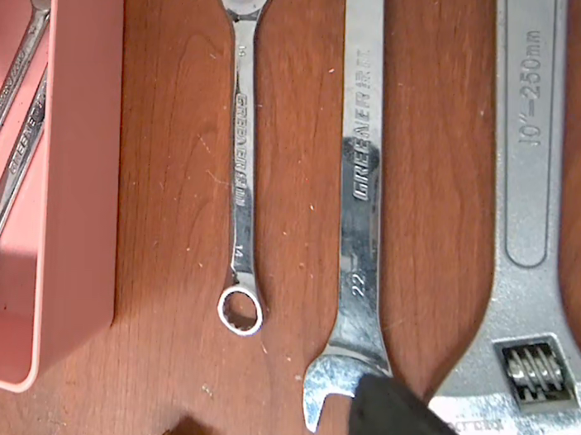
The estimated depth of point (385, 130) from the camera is 28.6 cm.
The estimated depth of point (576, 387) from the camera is 26.4 cm.
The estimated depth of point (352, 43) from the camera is 28.1 cm.
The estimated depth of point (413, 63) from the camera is 28.2 cm.
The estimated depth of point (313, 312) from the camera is 29.4 cm.
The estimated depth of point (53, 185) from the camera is 23.9 cm.
